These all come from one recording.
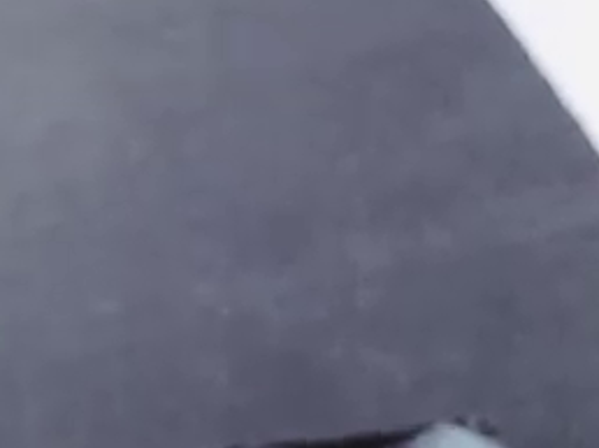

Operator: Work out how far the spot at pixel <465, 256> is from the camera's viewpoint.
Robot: 20.7 inches
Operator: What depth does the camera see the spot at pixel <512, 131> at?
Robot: 24.4 inches
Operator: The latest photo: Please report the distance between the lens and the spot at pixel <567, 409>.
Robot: 17.3 inches
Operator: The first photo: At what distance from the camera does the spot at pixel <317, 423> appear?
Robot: 17.2 inches
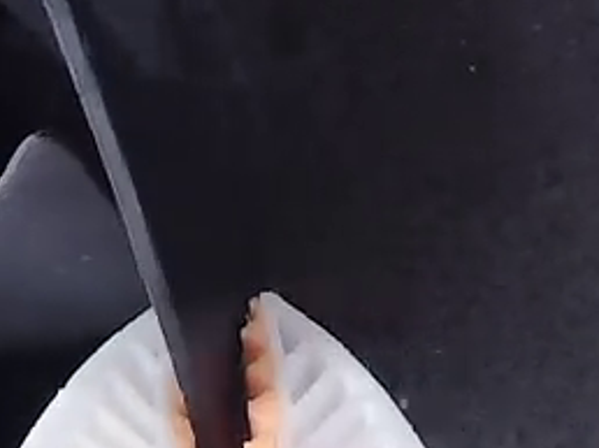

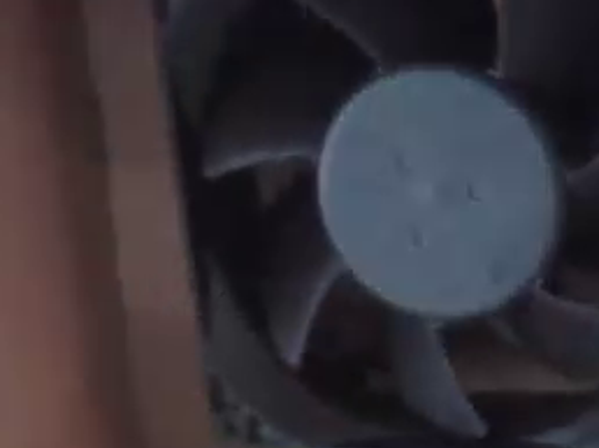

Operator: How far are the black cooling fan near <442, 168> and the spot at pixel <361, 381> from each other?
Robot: 1.8 inches
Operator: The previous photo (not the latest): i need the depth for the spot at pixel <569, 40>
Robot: 4.6 inches
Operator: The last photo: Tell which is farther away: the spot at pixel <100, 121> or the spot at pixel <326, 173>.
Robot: The spot at pixel <100, 121>
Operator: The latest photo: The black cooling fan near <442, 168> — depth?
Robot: 8.2 inches
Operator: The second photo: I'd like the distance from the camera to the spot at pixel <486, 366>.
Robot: 5.3 inches
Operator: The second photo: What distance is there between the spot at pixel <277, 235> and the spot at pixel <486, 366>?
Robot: 1.1 inches
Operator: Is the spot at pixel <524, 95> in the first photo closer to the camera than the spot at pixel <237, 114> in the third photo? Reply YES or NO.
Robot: NO
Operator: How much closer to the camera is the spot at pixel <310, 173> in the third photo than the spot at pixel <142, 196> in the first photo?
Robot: 13.8 inches
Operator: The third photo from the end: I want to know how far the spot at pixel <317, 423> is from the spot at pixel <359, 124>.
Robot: 8.9 inches
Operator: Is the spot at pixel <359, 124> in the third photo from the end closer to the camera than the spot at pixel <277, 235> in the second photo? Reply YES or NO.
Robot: NO
